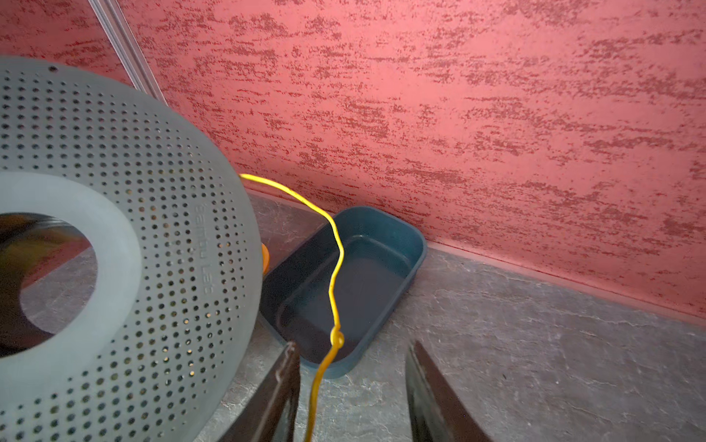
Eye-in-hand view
(1) Whether the blue tray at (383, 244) is to the gripper's right. Reply YES or NO.
Solution: YES
(2) How far ahead of your fingertips is the blue tray, counting only the way the gripper faces?
Solution: 31.7 cm
(3) What distance along the pointing axis separates the jaws from the perforated flange?
Solution: 5.8 cm
(4) Q: in the tool frame, how should the end effector translate to align with the perforated flange?
Solution: left by 11.6 cm, up by 5.4 cm
